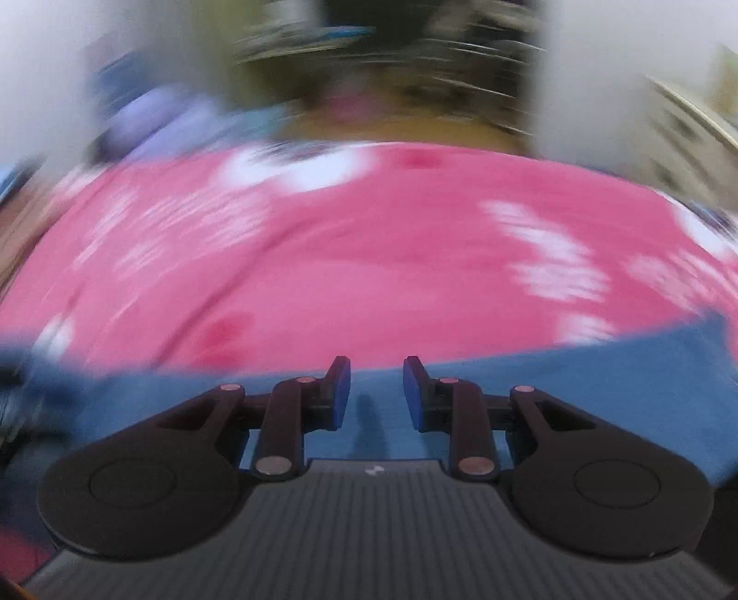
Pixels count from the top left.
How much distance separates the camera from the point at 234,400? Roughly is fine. Around 8 centimetres
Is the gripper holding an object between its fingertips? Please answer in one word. No
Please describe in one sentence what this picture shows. A dark two-fingered gripper is positioned over a blue cloth lying on a pink surface with white patterns, in a blurred indoor room.
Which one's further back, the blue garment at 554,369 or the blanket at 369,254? The blanket
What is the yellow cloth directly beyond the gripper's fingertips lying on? The cloth is blue rather than yellow, and it lies on a pink patterned fabric.
